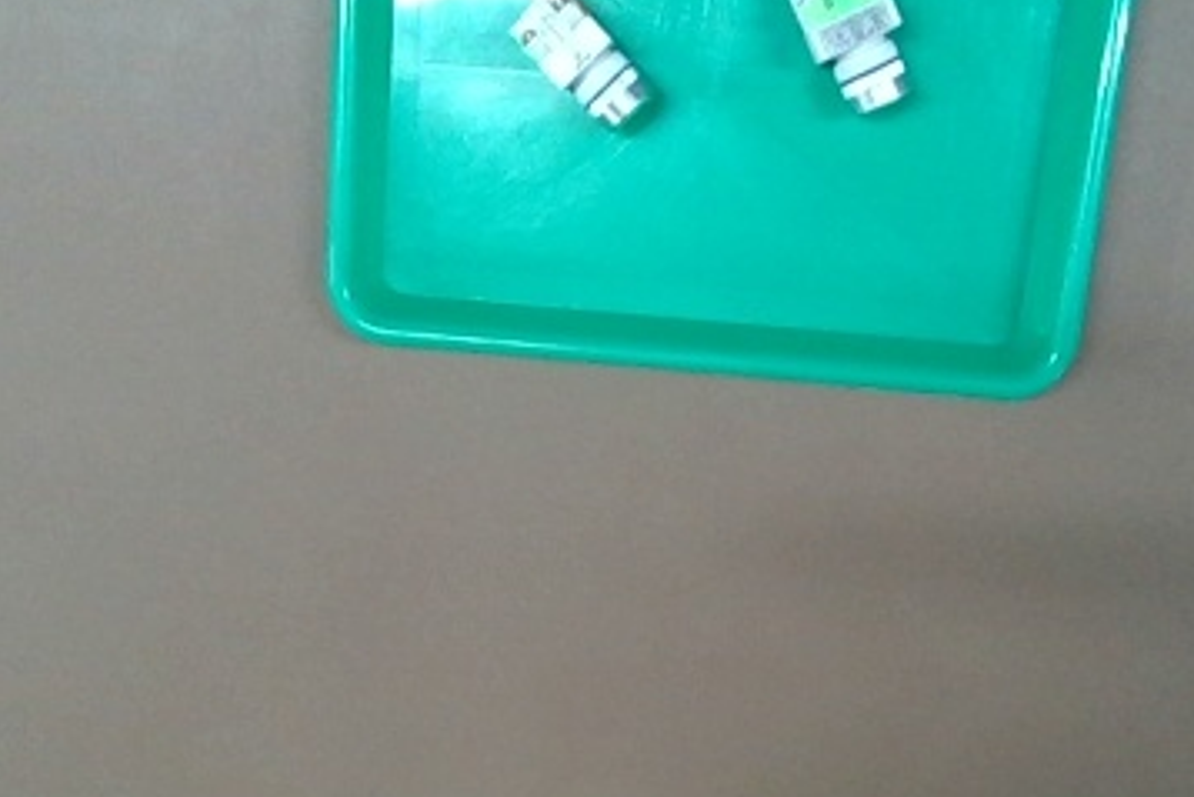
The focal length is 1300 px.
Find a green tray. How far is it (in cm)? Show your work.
Position in the image: (772, 231)
Edges: (340, 49), (1115, 95)
Span in the image = √((1115 - 340)² + (95 - 49)²) = 776 px
Real span ≈ 33.4 cm
Depth = focal length × real span / span in the image = 1300 × 33.4 / 776 = 56.0 cm
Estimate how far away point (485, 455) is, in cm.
62.7
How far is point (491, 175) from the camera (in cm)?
59.5
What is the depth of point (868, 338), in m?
0.597
